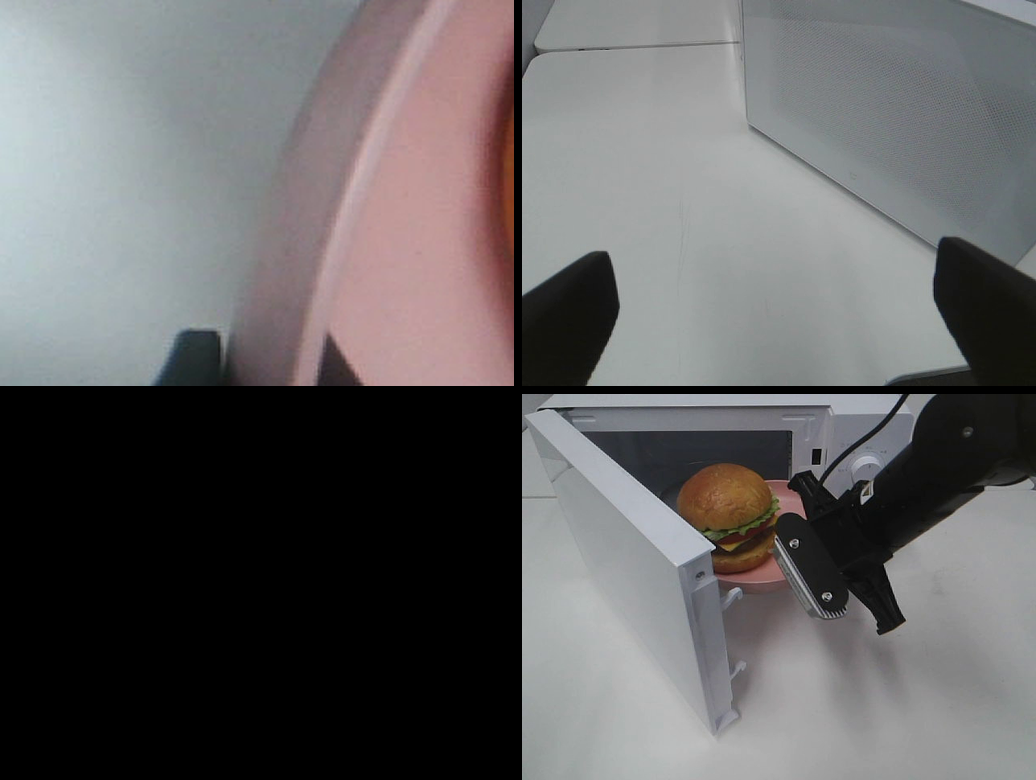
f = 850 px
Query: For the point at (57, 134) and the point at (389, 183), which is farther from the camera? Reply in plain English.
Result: Checking the point at (57, 134) against the point at (389, 183), the farther from the camera turns out to be the point at (57, 134).
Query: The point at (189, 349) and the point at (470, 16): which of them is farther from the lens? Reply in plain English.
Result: Seen from the camera, of the point at (189, 349) and the point at (470, 16) the further one is the point at (470, 16).
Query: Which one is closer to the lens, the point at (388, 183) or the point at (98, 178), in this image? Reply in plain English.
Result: Comparing the point at (388, 183) and the point at (98, 178), the smaller distance from the camera belongs to the point at (388, 183).
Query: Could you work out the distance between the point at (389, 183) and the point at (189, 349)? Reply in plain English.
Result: The distance from the point at (389, 183) to the point at (189, 349) is 4.6 centimeters.
